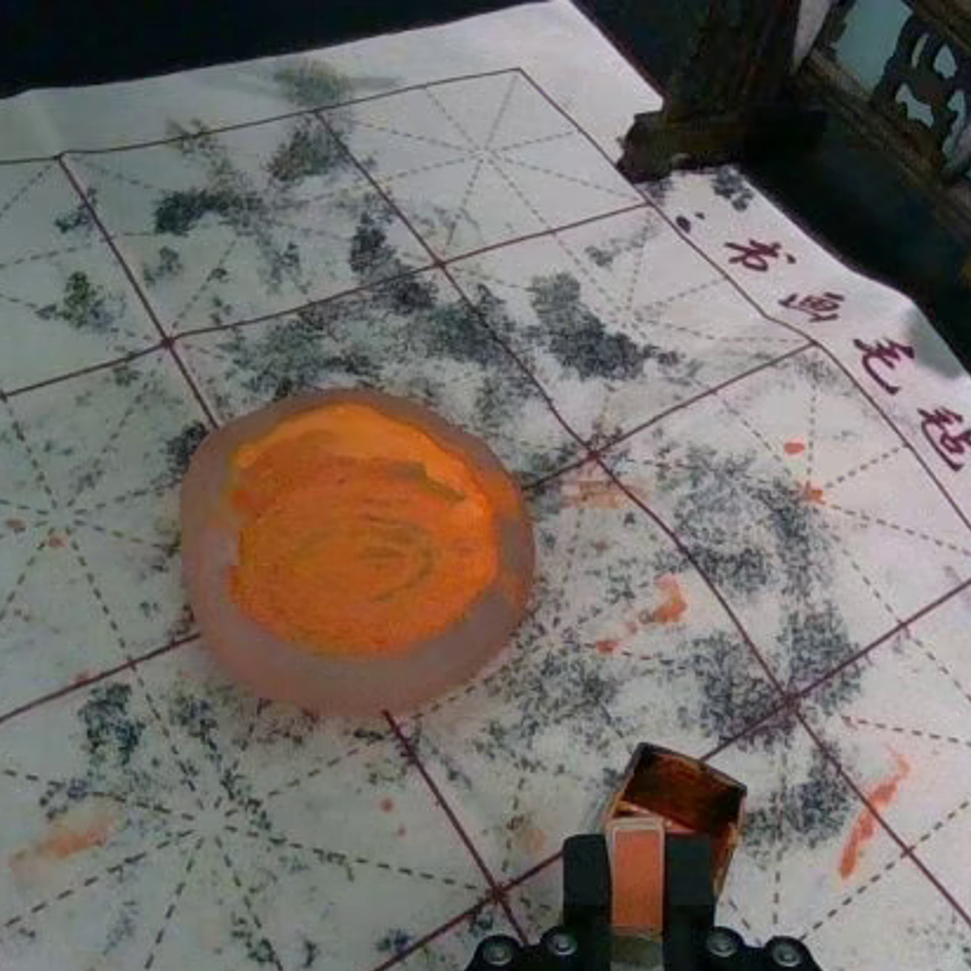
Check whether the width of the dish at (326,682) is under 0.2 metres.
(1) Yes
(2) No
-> (1)
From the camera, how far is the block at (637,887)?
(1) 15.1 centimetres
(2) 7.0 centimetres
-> (1)
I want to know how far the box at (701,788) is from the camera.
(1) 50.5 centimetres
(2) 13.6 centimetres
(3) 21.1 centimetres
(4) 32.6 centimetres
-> (3)
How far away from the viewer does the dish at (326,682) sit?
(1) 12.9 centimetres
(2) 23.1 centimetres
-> (2)
